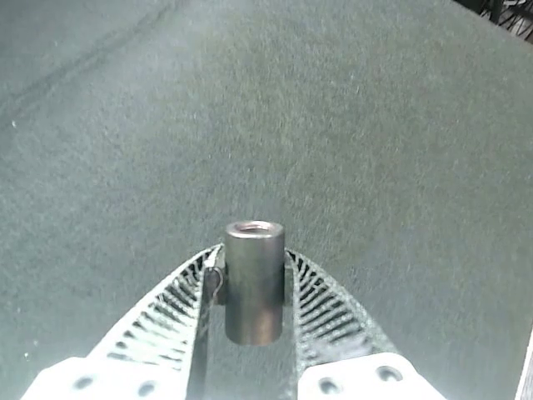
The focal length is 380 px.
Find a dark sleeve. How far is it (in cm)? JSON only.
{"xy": [254, 287], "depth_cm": 11.8}
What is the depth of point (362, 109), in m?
0.263
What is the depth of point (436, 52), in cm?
30.4
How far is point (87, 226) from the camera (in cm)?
19.3
